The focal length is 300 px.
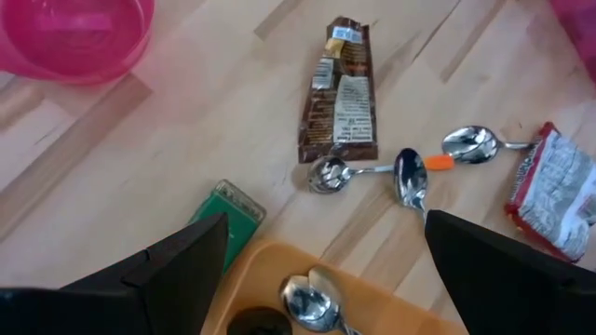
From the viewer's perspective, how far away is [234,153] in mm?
254

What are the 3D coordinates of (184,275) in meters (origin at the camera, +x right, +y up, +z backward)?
(-0.029, -0.027, -0.076)

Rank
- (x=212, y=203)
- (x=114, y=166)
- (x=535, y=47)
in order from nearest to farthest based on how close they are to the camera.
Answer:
(x=212, y=203), (x=114, y=166), (x=535, y=47)

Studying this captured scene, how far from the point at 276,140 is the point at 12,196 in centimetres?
19.4

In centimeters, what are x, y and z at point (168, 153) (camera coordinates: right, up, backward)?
(-10.6, 1.4, -23.9)

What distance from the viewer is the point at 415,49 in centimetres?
31.2

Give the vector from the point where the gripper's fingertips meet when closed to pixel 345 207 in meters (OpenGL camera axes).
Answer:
(0.031, -0.015, -0.172)

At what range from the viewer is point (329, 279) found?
0.895 ft

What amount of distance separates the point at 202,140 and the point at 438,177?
0.236 meters

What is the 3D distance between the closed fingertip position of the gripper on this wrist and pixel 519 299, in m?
0.058

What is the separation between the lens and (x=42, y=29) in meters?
0.215

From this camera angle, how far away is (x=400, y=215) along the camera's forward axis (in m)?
0.299

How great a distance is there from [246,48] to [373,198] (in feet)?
0.590

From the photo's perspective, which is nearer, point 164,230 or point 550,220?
point 164,230

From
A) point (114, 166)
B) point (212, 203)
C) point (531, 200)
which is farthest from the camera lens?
point (531, 200)

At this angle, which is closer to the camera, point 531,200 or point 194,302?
point 194,302

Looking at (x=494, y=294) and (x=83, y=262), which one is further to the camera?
(x=83, y=262)

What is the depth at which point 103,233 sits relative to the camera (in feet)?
0.736

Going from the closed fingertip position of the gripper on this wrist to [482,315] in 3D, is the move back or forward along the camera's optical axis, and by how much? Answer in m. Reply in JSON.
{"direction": "back", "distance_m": 0.031}

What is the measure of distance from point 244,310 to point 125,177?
0.453 feet

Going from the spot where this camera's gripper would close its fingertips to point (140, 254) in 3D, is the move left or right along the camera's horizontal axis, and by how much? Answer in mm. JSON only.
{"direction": "left", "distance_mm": 49}

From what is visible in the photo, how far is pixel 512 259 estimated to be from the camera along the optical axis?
69 mm

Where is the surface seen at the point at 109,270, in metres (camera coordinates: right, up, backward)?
(-0.042, -0.022, -0.065)

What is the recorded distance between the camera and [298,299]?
0.847 feet

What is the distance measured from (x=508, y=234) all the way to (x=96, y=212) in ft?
1.340

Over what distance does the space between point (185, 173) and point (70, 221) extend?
87mm

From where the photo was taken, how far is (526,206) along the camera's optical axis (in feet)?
1.016
